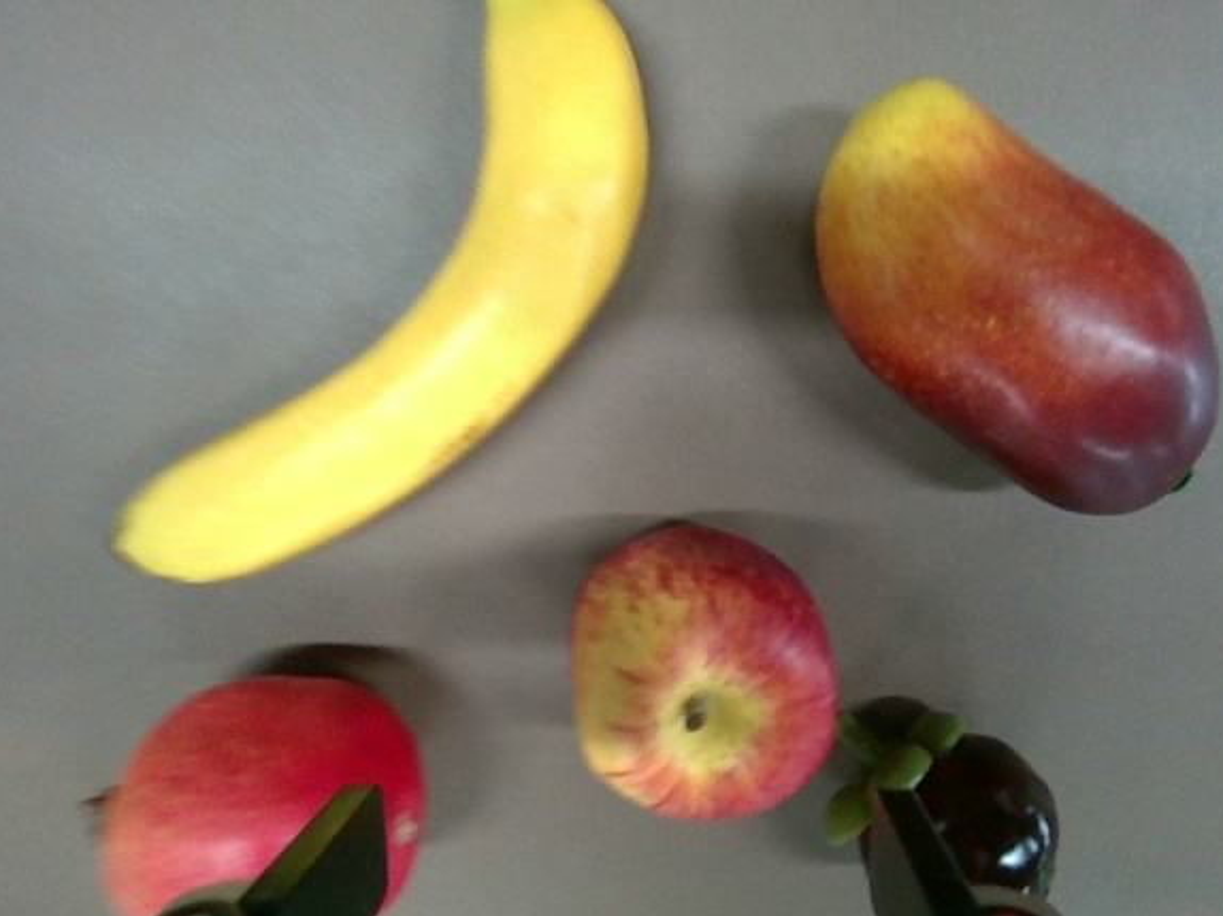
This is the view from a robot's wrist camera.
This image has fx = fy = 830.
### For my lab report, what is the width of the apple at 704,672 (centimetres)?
6.5 cm

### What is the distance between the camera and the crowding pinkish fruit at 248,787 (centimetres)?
19.6 cm

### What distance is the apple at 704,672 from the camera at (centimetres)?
19.4 cm

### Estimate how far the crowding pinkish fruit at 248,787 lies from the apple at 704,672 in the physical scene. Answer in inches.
4.4 in

